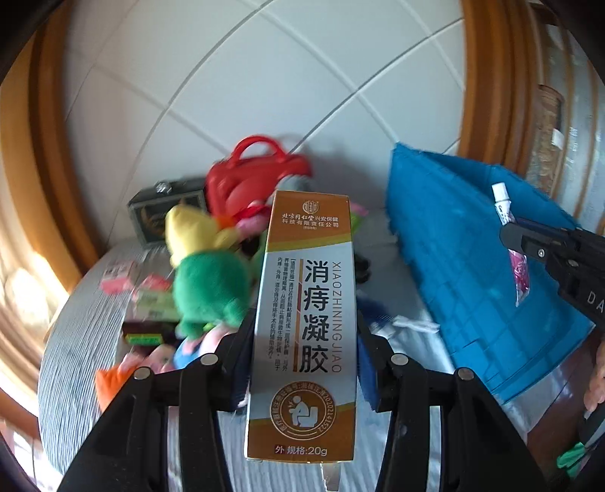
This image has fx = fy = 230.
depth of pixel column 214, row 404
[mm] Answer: 62 mm
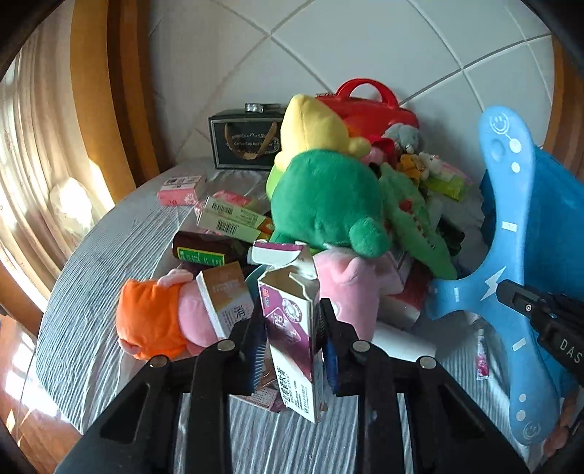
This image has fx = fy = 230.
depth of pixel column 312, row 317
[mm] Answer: 89 mm
